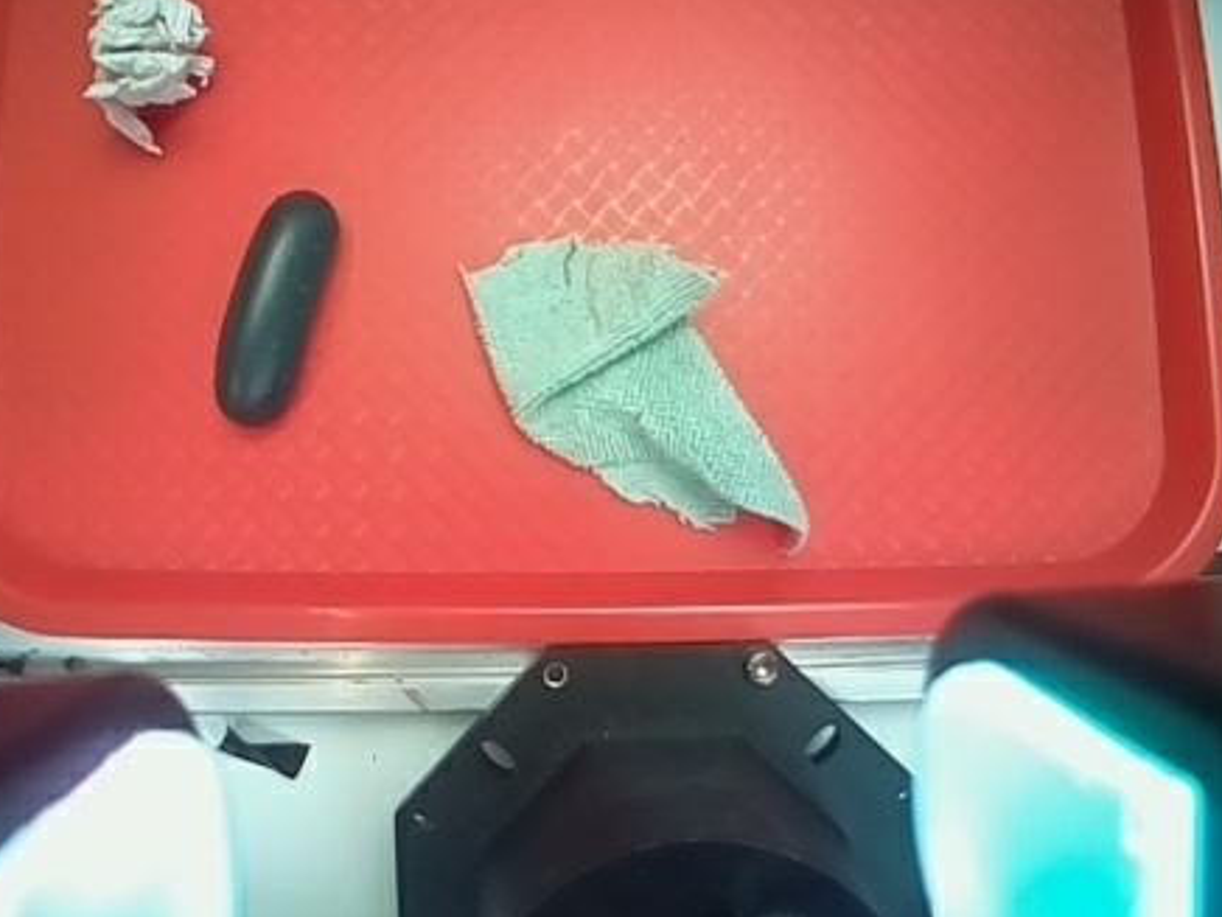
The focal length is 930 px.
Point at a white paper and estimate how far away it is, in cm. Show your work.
Pixel: (147, 49)
Endpoints: (94, 21), (198, 92)
Size in the image = √((198 − 94)² + (92 − 21)²) = 126 px
Real size ≈ 4.2 cm
Depth = focal length × real size ÷ size in the image = 930 × 4.2 ÷ 126 = 31.0 cm
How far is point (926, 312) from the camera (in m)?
0.334
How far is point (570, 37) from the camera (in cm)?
33.9
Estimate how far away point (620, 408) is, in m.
0.320
